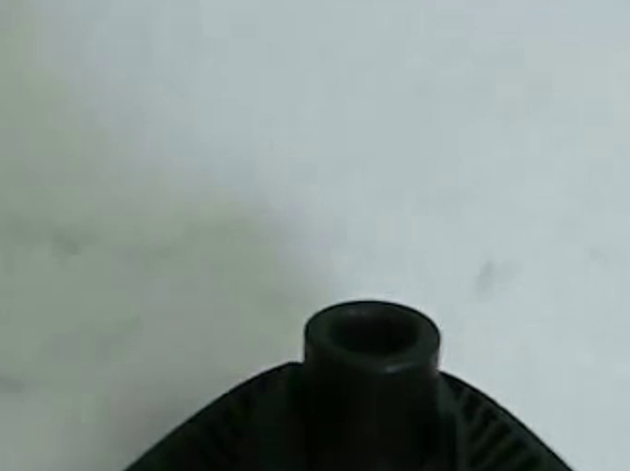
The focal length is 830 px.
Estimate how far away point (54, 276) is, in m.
0.160
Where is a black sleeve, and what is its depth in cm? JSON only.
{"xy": [372, 388], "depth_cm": 11.5}
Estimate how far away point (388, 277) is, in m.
0.164
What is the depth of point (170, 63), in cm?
16.7
